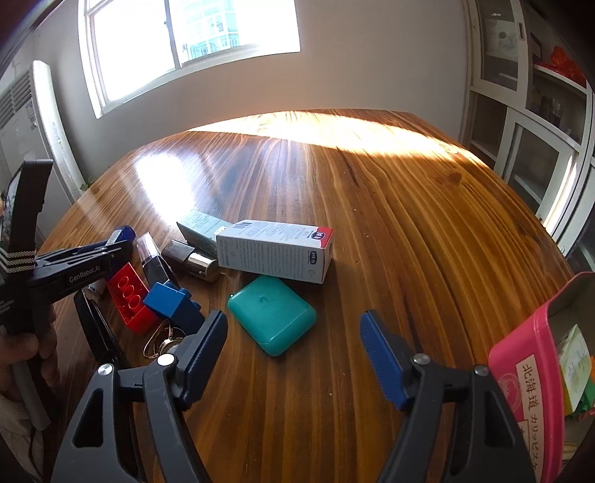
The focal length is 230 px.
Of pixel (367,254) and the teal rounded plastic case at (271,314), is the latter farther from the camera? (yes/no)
No
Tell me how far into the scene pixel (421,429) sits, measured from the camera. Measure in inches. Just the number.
1.6
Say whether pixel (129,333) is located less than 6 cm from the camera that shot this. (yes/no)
No
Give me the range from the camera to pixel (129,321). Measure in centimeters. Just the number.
12.7
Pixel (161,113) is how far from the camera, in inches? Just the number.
37.6
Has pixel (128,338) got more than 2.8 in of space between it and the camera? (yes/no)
Yes
